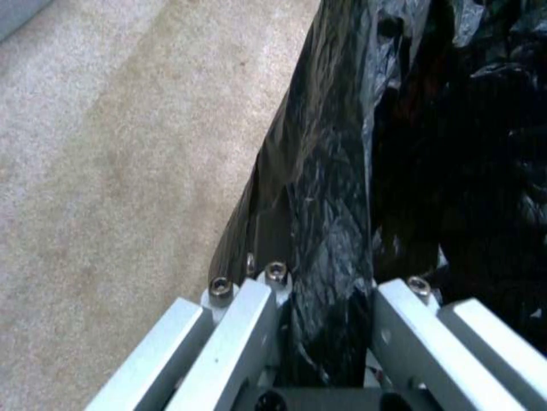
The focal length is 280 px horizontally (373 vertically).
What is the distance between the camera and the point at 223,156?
464 mm

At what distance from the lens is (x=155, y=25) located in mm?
509

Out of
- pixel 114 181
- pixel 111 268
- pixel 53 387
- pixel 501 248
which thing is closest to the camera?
pixel 501 248

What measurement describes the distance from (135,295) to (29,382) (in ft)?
0.360

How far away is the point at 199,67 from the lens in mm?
515

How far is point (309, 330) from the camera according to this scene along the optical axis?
82 millimetres

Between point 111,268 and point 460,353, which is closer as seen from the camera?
point 460,353

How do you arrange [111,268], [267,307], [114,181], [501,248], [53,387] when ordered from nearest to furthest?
1. [267,307]
2. [501,248]
3. [53,387]
4. [111,268]
5. [114,181]

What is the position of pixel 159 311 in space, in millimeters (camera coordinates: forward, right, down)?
(342, -141, 99)

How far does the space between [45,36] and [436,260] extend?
552 mm

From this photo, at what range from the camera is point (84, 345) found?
0.300m

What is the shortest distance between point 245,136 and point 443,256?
0.359m

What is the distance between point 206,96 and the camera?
49.6 cm

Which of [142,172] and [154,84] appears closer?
[142,172]

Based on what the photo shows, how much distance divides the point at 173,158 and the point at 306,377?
1.281 feet

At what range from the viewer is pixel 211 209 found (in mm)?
419

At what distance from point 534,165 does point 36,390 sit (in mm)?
446

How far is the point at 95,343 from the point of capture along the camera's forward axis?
1.002 feet

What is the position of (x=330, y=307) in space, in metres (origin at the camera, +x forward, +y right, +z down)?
(0.081, 0.016, 0.023)

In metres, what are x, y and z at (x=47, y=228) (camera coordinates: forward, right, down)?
(0.326, -0.268, 0.021)

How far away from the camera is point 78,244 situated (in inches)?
13.10

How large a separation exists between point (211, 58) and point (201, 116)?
11.5cm
